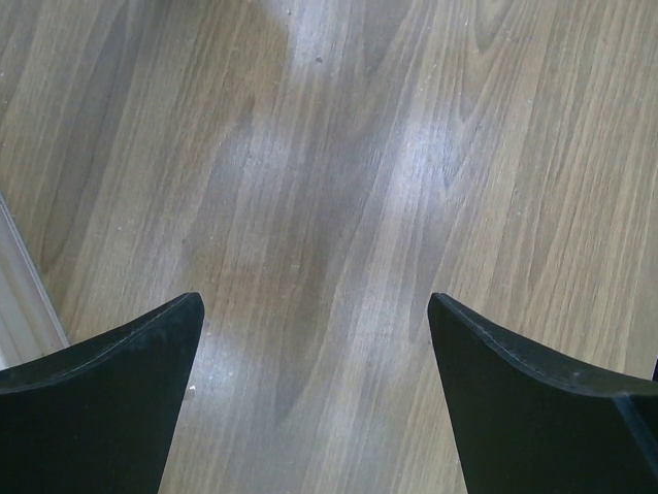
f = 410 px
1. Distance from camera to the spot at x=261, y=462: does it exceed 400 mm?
No
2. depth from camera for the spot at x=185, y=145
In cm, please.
Maybe 23.3 cm.
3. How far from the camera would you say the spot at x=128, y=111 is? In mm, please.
The depth is 229 mm.
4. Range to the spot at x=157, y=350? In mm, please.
112 mm or so.
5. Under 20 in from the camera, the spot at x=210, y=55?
Yes
